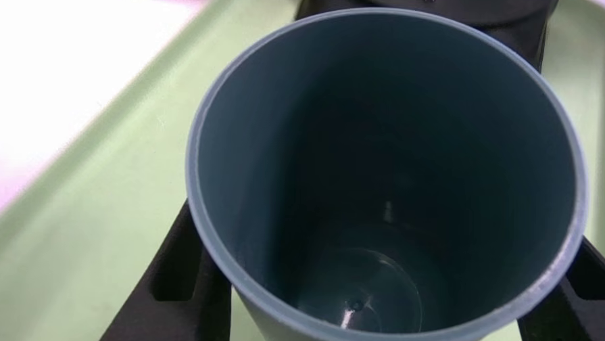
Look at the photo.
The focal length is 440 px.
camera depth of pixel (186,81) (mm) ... 271
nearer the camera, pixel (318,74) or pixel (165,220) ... pixel (318,74)
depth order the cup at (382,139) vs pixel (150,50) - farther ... pixel (150,50)
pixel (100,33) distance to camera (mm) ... 305
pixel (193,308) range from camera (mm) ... 80
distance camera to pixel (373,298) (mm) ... 155
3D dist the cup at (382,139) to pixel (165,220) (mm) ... 131
